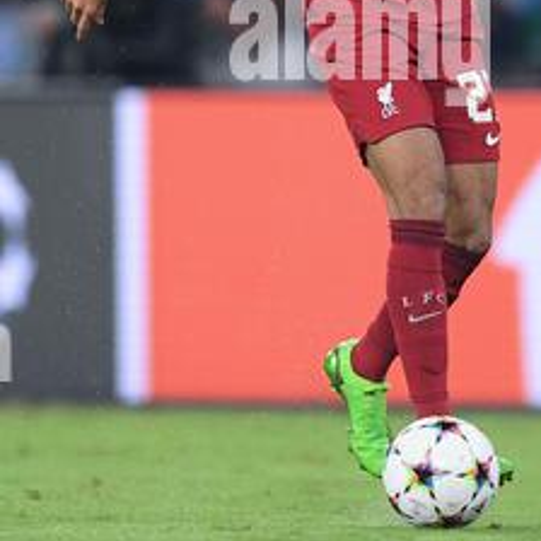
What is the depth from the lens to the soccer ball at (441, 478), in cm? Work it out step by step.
Edge pixels: (383, 471), (500, 471)
Actual span across the line of sight ≈ 27.3 cm
Span in pixels = 500 - 383 = 117 px
Focal length ≈ 5990 px
Distance from the camera = focal length * actual span / span in pixels = 5990 * 27.3 / 117 = 1397.7 cm
